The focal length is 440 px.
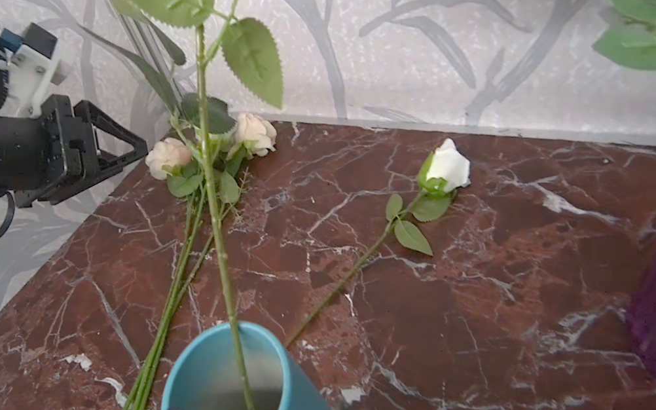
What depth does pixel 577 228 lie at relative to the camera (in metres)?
0.508

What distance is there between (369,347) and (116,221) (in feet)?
1.550

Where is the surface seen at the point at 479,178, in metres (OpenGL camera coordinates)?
(0.179, 0.033, -0.582)

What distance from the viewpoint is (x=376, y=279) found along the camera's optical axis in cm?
51.6

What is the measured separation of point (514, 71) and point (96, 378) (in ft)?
2.065

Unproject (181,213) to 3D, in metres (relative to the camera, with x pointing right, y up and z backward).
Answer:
(-0.236, -0.013, -0.675)

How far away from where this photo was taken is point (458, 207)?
559 millimetres

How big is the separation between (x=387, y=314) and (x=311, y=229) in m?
0.153

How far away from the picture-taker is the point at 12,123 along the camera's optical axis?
1.009ft

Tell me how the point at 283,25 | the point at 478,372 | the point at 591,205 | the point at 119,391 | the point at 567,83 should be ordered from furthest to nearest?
the point at 283,25 > the point at 567,83 > the point at 591,205 > the point at 119,391 > the point at 478,372

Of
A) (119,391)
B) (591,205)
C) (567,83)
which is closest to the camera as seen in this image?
(119,391)

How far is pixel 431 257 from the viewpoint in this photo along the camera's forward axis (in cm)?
52.0

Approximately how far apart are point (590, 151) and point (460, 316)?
260 mm

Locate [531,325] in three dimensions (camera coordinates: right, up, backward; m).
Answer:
(0.179, -0.101, -0.448)

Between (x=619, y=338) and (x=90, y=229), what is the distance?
2.313 feet

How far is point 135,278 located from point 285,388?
0.464 meters

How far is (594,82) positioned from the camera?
578 millimetres

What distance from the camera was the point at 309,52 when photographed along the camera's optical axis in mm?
710

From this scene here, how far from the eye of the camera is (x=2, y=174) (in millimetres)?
298

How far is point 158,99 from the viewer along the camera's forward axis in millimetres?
902

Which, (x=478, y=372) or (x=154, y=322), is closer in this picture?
(x=478, y=372)

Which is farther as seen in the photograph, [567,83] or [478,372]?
[567,83]

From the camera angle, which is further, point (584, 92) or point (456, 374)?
point (584, 92)
